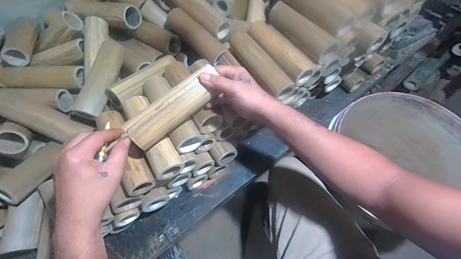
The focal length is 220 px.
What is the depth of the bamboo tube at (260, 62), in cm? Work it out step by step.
Edges: (232, 35), (290, 97)
Actual span ~ 17.7 cm
Span in the image = sqrt((290 - 232)**2 + (97 - 35)**2) = 85 px
Distance from the camera = focal length * actual span / span in the image = 220 * 17.7 / 85 = 45.8 cm
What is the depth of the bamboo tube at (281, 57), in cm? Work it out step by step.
Edges: (254, 21), (309, 79)
Actual span ~ 17.6 cm
Span in the image = sqrt((309 - 254)**2 + (79 - 21)**2) = 80 px
Distance from the camera = focal length * actual span / span in the image = 220 * 17.6 / 80 = 48.4 cm
